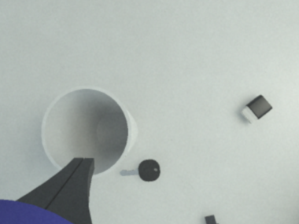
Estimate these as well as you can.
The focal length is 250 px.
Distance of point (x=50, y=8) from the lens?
It's roughly 35.2 cm from the lens.

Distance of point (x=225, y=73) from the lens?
It's roughly 31.9 cm from the lens.

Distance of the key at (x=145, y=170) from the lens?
It's roughly 31.7 cm from the lens.

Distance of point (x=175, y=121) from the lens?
It's roughly 32.1 cm from the lens.

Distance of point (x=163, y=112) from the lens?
It's roughly 32.4 cm from the lens.

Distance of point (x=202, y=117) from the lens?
It's roughly 31.8 cm from the lens.

